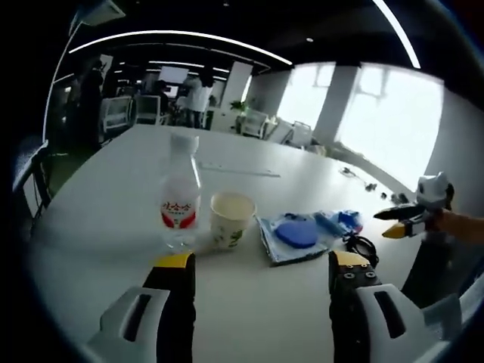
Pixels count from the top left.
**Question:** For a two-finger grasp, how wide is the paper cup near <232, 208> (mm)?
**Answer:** 56 millimeters

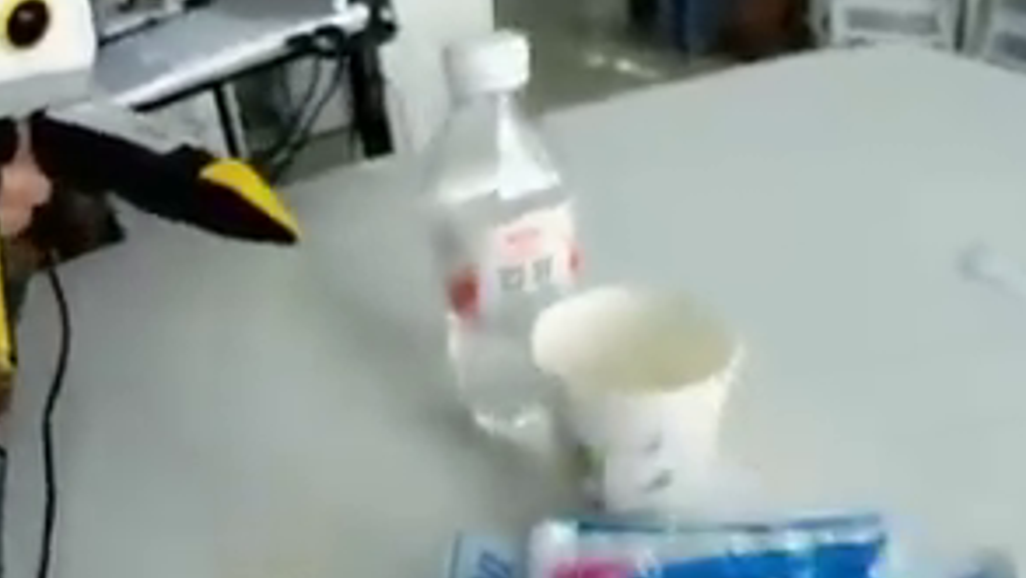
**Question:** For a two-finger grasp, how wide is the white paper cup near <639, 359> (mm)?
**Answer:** 58 millimeters

